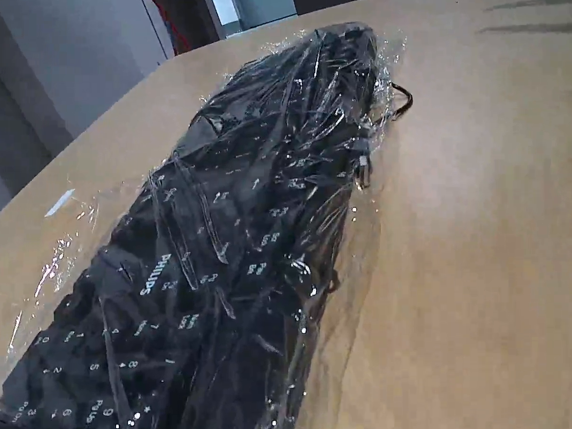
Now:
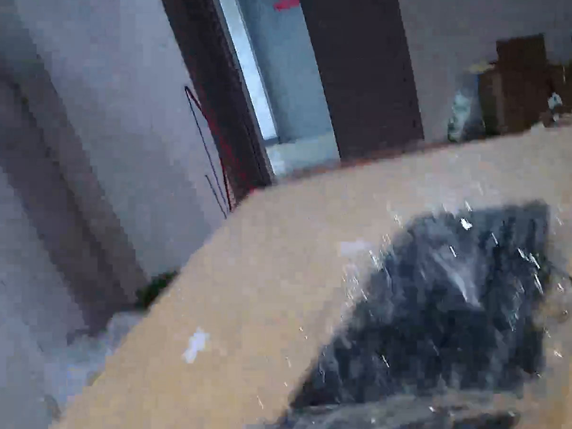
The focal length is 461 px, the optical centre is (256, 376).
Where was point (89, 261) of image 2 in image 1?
[35, 165]
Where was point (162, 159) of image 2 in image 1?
[107, 49]
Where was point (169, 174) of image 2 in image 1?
[115, 66]
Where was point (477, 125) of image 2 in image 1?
hidden
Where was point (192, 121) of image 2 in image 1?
[140, 8]
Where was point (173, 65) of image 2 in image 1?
out of view
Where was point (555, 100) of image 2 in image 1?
out of view
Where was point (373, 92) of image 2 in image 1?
out of view
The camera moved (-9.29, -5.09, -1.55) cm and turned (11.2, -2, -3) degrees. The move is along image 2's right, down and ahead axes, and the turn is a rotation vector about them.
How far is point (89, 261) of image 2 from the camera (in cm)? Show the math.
Same point in image 1: (35, 165)
Lens distortion: too large to triangulate
Estimated depth ≈ 235.4 cm
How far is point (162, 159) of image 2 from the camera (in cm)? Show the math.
Same point in image 1: (107, 49)
Lens distortion: too large to triangulate
Estimated depth ≈ 272.4 cm
